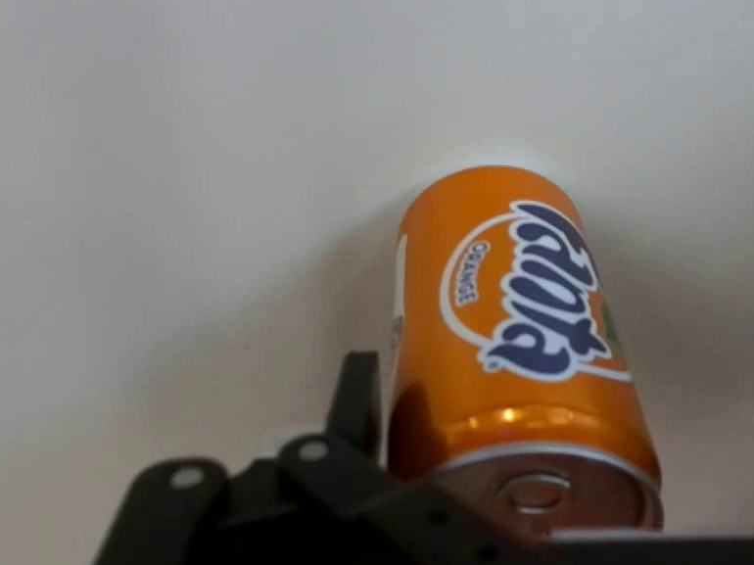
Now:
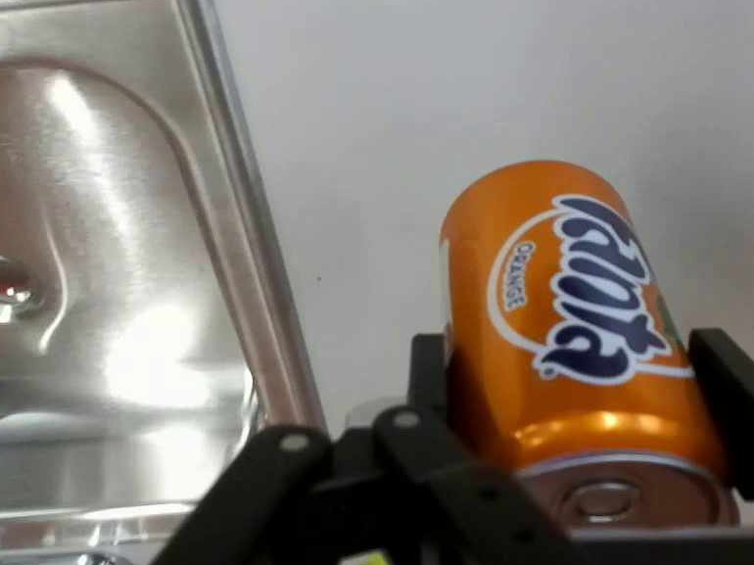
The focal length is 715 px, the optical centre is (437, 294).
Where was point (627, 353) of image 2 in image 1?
moved
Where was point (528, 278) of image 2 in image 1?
moved
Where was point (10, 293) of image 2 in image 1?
out of view
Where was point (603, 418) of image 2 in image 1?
moved
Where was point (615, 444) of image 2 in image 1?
moved
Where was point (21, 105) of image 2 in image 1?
out of view
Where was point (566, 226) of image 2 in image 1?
moved
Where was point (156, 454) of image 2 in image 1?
out of view
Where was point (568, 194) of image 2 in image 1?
moved
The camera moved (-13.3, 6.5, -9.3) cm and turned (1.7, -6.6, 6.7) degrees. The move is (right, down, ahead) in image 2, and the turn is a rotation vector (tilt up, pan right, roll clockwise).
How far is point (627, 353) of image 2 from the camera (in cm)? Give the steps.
In image 1: it moved, so can't triangulate
Estimated depth ≈ 14.0 cm
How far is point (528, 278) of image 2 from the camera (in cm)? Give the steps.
In image 1: it moved, so can't triangulate
Estimated depth ≈ 15.7 cm
